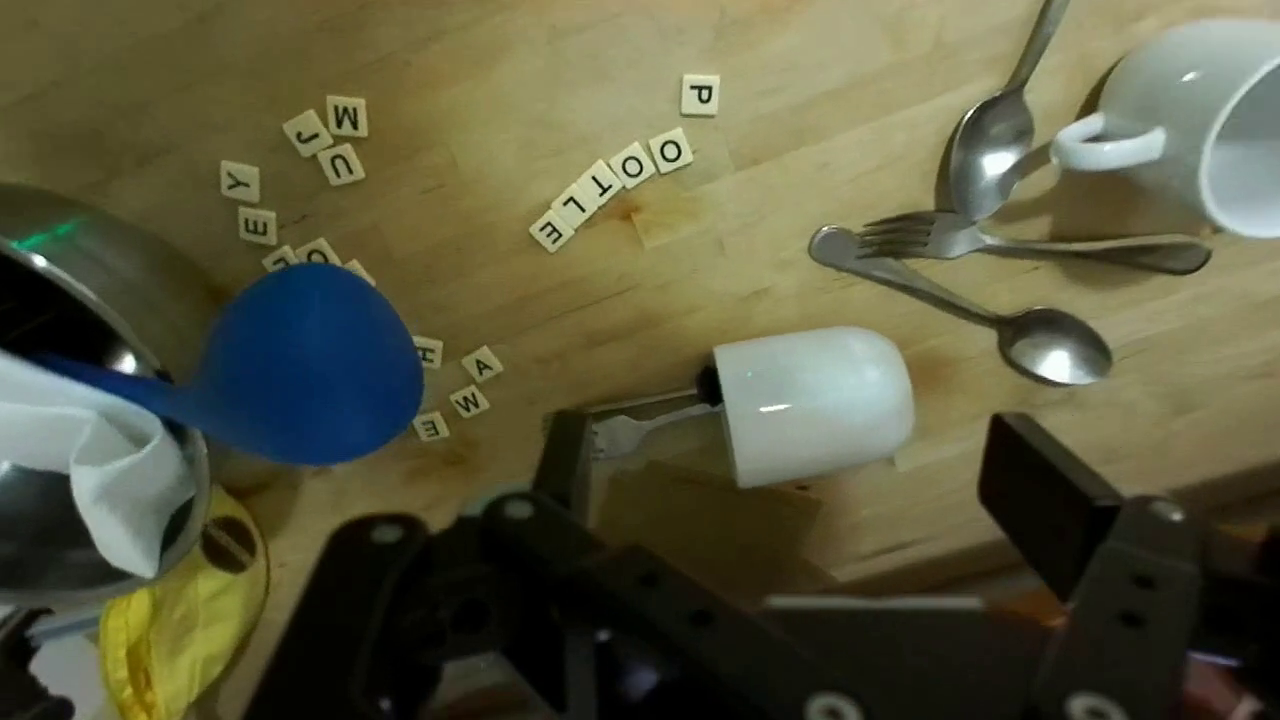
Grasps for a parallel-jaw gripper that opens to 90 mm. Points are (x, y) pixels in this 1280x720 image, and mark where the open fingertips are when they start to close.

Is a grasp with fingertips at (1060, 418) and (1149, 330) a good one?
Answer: No

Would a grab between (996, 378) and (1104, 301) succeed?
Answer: Yes

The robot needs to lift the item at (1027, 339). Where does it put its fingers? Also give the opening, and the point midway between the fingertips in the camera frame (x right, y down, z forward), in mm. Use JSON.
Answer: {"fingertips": [[1020, 379], [1085, 298]], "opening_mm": 59, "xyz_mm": [240, -14, 433]}

